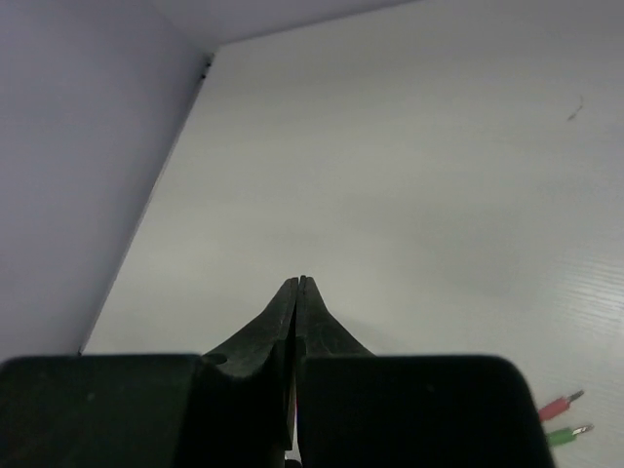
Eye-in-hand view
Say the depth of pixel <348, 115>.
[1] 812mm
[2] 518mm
[2]
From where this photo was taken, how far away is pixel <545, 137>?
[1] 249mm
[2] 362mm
[2]
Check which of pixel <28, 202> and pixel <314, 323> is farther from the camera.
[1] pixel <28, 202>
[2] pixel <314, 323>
[1]
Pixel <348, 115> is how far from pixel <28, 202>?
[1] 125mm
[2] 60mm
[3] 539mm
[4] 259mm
[3]
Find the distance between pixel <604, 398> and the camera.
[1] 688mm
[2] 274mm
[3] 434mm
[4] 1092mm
[2]
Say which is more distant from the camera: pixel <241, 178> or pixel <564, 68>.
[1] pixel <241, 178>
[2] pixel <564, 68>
[1]
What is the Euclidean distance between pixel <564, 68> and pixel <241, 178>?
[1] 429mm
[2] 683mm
[1]
